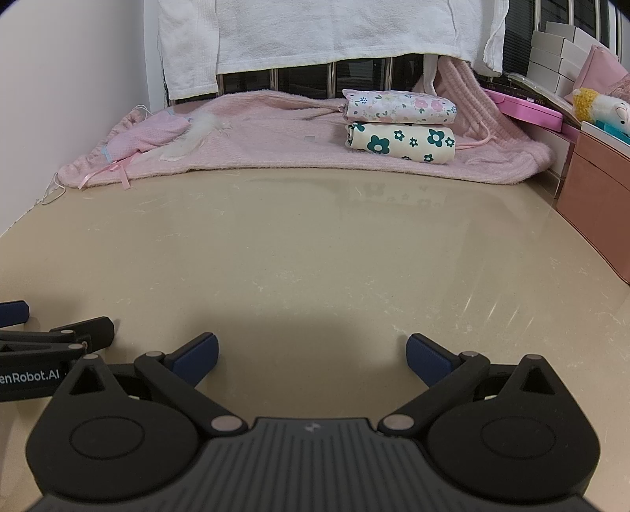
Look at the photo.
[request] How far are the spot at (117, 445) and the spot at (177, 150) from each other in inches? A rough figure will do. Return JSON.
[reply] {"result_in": 17}
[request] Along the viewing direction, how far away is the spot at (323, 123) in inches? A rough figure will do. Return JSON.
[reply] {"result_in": 20}
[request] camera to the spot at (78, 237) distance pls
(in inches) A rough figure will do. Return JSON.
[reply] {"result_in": 10}
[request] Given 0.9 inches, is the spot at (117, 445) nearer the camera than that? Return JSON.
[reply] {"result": false}
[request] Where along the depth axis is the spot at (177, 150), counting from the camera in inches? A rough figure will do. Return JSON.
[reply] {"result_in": 15}
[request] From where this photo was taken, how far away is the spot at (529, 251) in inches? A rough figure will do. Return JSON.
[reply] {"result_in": 9}
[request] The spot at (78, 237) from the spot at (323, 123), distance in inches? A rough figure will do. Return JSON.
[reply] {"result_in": 18}
